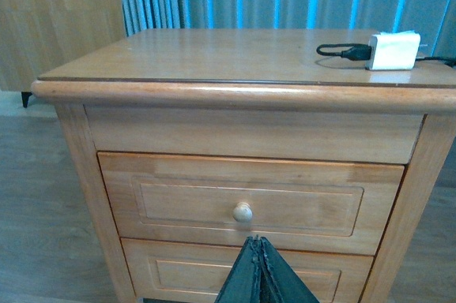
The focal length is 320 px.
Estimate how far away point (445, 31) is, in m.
1.039
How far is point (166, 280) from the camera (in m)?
0.514
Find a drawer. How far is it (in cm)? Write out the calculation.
Position in the image: (307, 205)
Edges: (109, 196), (389, 210)
Apparent span = √((389 − 109)² + (210 − 196)²) = 280 px
Real span ≈ 36.1 cm
Distance from the camera = focal length × real span ÷ apparent span = 320 × 36.1 ÷ 280 = 41.3 cm
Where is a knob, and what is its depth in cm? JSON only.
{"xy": [243, 213], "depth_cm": 39.1}
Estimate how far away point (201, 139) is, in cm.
36.1
